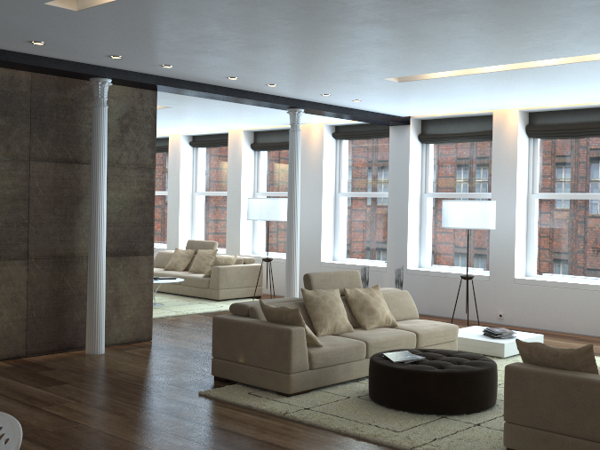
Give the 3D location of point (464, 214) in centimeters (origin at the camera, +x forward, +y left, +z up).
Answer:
(997, -210, 14)

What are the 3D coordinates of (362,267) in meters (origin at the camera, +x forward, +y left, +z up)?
(12.70, -1.01, -0.69)

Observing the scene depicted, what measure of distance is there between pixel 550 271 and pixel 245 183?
243 inches

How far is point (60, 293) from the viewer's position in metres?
8.38

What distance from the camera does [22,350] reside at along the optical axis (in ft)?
26.6

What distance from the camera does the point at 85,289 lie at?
8.59 m

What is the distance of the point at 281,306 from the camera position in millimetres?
7322

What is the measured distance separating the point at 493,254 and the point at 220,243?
20.6ft

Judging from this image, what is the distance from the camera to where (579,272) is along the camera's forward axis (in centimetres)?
1052

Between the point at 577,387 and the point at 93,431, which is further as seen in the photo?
the point at 93,431

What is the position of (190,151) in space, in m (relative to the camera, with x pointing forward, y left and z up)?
(16.15, 2.23, 1.51)

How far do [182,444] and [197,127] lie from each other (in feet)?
31.7

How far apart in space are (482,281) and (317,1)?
6.76 m

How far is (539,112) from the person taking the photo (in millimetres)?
10859

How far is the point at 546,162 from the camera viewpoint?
1087 cm

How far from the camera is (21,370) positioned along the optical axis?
752 centimetres

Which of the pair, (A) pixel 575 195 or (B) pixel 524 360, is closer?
(B) pixel 524 360

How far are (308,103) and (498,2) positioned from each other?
5307 mm

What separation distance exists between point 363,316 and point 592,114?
4751 millimetres

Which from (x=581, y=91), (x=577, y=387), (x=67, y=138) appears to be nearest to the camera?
(x=577, y=387)

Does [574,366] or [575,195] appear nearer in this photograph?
[574,366]

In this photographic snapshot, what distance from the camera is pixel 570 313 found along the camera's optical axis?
10254mm

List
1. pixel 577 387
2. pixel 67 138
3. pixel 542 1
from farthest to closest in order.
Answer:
pixel 67 138 > pixel 542 1 > pixel 577 387
